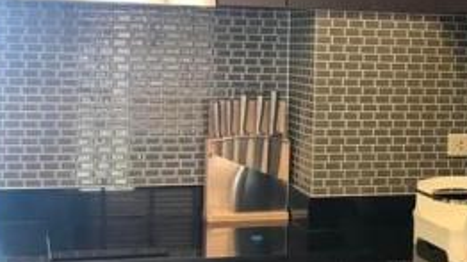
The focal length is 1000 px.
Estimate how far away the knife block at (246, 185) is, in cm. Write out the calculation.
Edges: (251, 135), (251, 225)
Actual size ≈ 28.8 cm
Size in pixels = 225 - 135 = 90 px
Depth = focal length × actual size / size in pixels = 1000 × 28.8 / 90 = 320.0 cm
